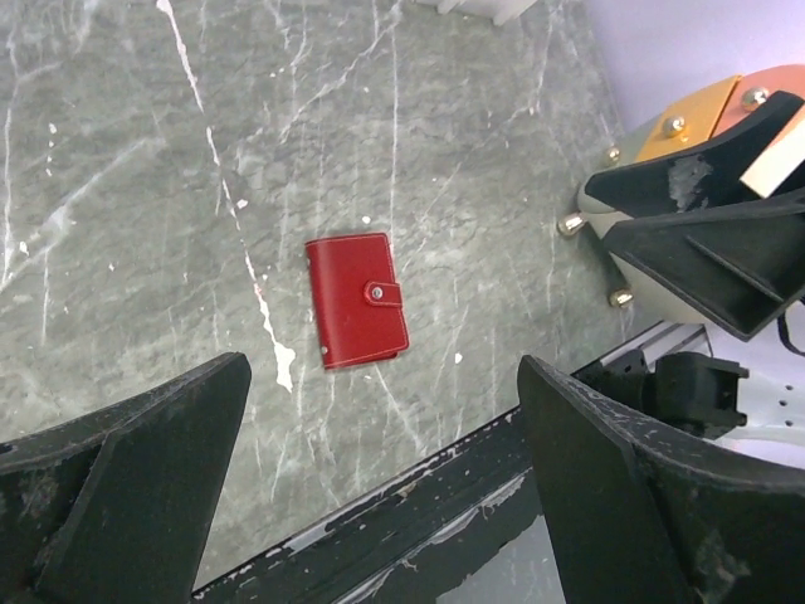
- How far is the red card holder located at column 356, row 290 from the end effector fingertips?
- Approximately 267 millimetres.
